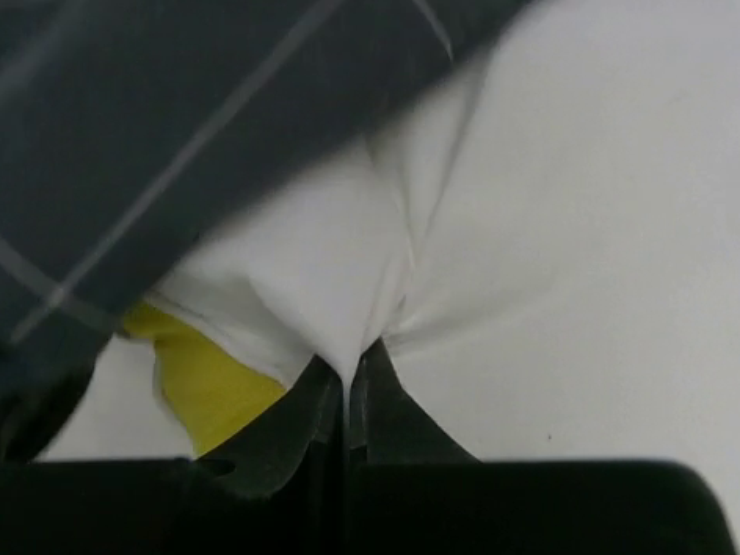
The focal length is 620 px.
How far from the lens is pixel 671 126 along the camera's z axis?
262mm

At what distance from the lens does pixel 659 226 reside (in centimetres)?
26.0

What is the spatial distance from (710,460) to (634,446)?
0.092ft

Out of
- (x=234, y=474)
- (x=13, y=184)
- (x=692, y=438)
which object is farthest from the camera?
(x=692, y=438)

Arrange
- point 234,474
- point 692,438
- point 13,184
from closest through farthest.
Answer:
point 234,474 → point 13,184 → point 692,438

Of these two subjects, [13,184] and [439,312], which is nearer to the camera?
[13,184]

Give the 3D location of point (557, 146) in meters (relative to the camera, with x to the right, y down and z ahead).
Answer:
(0.080, -0.056, 0.263)

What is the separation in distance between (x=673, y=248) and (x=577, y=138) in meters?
0.061

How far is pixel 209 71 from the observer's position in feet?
0.531

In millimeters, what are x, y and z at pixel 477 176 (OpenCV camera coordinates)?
(44, -42, 255)

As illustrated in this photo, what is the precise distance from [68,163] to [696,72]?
24.9cm

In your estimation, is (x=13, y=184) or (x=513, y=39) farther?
(x=513, y=39)

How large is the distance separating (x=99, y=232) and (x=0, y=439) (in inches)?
2.03

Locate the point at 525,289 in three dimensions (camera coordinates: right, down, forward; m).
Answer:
(0.067, 0.005, 0.265)

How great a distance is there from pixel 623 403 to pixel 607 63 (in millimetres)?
143

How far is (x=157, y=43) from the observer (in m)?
0.158

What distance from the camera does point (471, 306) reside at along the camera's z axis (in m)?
0.264

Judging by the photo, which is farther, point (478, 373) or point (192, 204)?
point (478, 373)

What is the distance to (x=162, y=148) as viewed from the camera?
158mm

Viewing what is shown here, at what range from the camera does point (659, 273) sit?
257 mm

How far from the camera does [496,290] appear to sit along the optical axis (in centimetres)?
26.4

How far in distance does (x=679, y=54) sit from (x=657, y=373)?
5.41 inches

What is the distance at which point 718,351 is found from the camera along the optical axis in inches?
9.62
